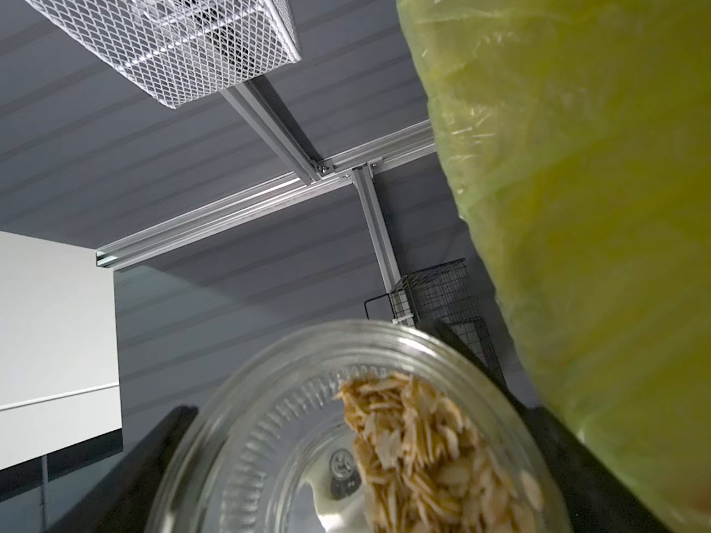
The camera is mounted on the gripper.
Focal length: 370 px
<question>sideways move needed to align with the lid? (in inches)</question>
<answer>1.2 in left</answer>
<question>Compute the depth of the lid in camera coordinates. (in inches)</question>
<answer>3.3 in</answer>
